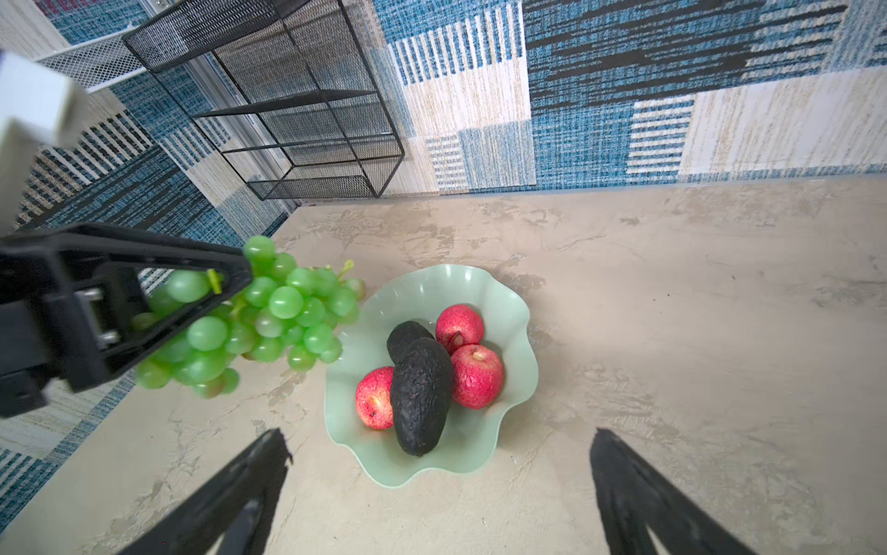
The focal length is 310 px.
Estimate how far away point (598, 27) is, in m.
0.396
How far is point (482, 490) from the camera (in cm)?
28.1
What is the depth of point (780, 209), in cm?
37.6
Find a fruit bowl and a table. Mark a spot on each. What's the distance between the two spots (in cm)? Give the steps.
Fruit bowl: pixel (513, 307), depth ≈ 32.5 cm
Table: pixel (672, 336), depth ≈ 31.7 cm
Gap across the image ≈ 16.2 cm
Depth gap = 32.5 - 31.7 = 0.8 cm
Distance = √(gap across the image² + depth gap²) = √(16.2² + 0.8²) = 16.2 cm
